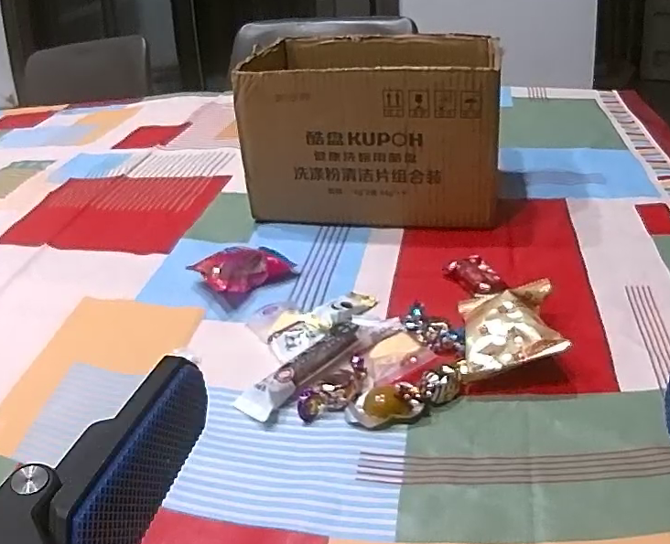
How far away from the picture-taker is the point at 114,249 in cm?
54.0

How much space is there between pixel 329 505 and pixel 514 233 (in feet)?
1.003

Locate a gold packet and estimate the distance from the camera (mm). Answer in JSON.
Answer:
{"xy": [509, 326], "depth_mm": 340}

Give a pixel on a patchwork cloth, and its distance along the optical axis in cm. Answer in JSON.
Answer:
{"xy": [610, 203], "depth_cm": 51.3}

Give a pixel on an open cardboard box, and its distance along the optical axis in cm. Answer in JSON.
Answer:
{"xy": [370, 133], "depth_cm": 46.7}

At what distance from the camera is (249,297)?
45.5 centimetres

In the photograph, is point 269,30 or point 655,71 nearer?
point 269,30

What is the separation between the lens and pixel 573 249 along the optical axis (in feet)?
1.494

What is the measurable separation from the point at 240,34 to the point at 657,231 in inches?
33.60

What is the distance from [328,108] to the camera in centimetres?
46.3

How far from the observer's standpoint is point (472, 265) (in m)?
0.426

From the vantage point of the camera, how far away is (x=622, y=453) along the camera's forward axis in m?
0.281

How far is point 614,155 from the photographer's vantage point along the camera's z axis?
23.71 inches

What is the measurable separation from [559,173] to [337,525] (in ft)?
1.514

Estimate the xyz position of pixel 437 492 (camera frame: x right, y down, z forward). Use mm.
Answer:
(50, 120, 286)

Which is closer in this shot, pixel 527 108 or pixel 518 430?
pixel 518 430

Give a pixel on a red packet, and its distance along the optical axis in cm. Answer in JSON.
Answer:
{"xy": [241, 270], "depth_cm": 45.2}

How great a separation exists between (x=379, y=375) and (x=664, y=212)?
0.343 meters

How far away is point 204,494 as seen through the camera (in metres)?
0.301

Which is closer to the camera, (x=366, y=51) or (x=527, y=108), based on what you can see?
(x=366, y=51)

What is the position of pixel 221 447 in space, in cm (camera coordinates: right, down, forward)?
(-7.1, 10.7, 32.8)
